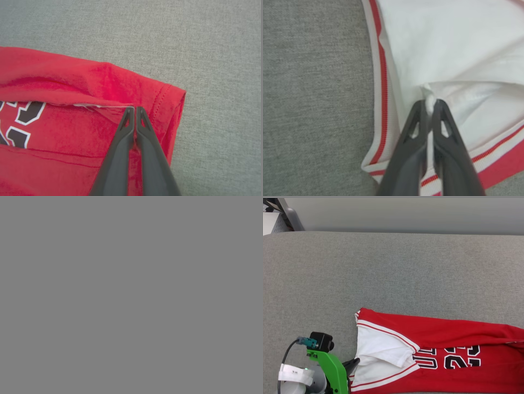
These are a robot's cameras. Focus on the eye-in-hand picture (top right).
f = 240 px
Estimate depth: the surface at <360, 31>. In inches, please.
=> Approximately 5.6 in.
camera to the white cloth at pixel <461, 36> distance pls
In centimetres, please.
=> Approximately 13.6 cm.
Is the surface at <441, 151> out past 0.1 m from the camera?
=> No.
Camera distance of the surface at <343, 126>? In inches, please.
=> Approximately 5.6 in.
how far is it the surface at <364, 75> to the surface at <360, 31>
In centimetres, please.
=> Approximately 2.6 cm.
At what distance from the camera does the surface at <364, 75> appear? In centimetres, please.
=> Approximately 14.4 cm.
